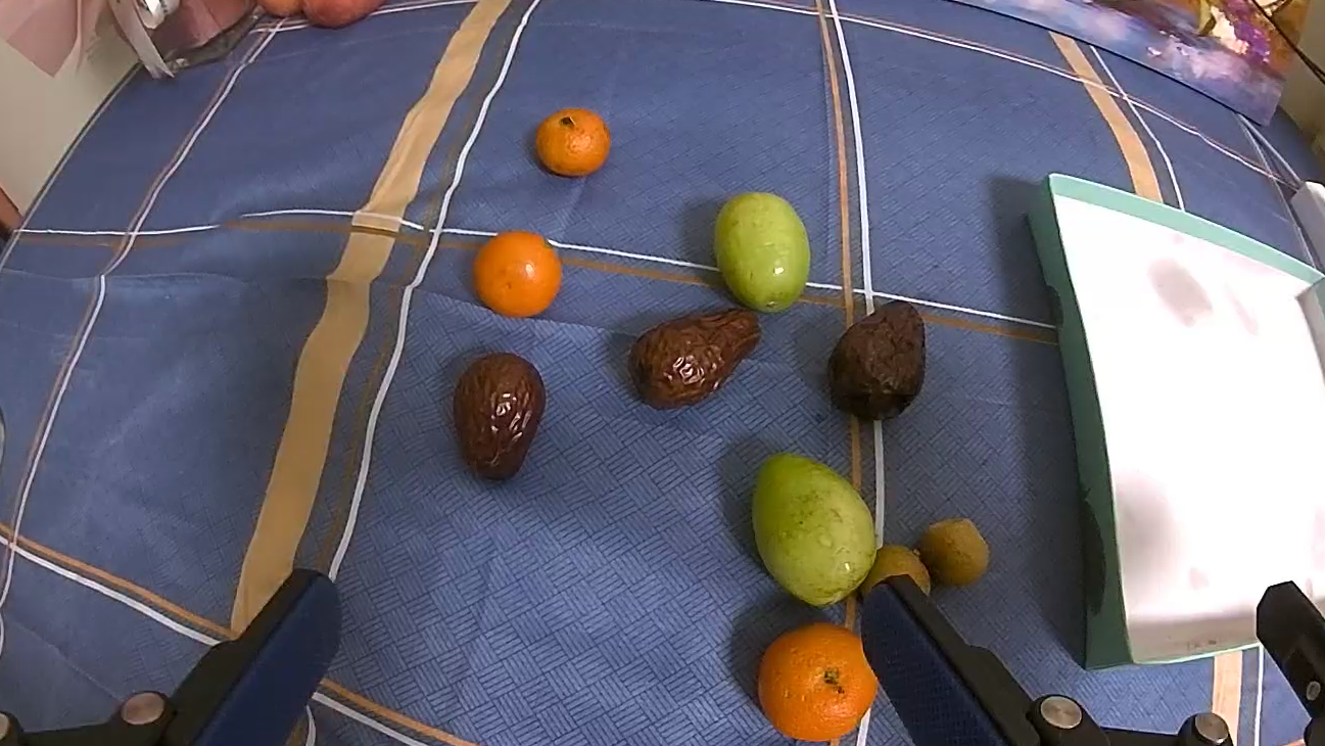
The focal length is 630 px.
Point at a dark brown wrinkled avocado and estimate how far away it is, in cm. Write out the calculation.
Pixel: (684, 360)
Edges: (685, 317), (706, 395)
Size in pixels = sqrt((706 - 685)^2 + (395 - 317)^2) = 81 px
Actual size: about 2.9 cm
Distance from the camera = focal length * actual size / size in pixels = 630 * 2.9 / 81 = 22.6 cm
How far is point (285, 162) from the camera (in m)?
0.33
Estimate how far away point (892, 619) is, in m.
0.09
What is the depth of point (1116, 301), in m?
0.23
